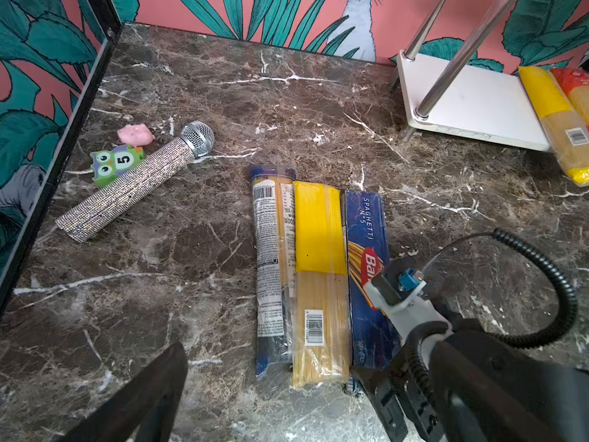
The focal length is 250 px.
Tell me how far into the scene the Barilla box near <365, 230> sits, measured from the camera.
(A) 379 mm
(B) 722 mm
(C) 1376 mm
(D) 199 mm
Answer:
(A)
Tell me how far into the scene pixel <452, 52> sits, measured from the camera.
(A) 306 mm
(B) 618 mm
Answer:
(B)
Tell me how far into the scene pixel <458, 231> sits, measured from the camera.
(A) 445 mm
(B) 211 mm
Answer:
(A)
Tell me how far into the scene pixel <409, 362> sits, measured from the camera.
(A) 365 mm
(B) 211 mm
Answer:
(B)
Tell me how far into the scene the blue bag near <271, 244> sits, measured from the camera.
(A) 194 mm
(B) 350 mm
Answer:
(B)
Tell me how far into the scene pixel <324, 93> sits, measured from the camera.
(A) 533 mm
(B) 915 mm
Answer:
(A)
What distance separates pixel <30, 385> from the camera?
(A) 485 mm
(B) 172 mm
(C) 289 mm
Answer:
(C)
